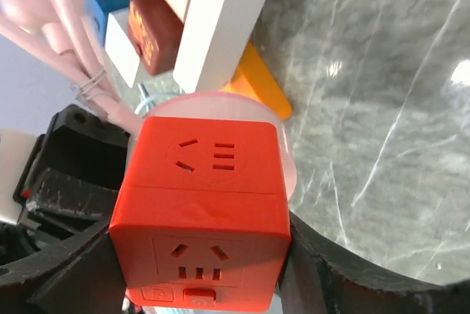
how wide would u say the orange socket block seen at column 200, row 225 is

about 5.5 cm

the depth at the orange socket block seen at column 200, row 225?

about 10.2 cm

